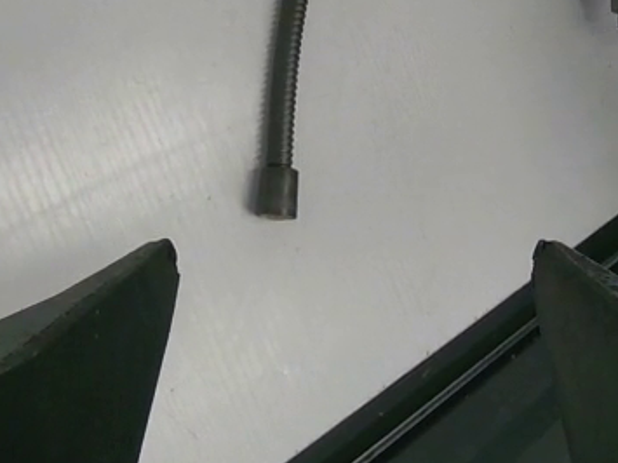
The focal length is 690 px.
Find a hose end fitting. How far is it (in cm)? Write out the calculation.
Position in the image: (277, 190)
Opposite edges: (276, 166), (276, 220)
Size in pixels = 220 - 166 = 54 px
Actual size: about 2.7 cm
Distance from the camera = focal length * actual size / size in pixels = 690 * 2.7 / 54 = 34.5 cm
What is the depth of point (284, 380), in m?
0.361
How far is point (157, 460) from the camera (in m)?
0.321
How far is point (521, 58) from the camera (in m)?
0.474
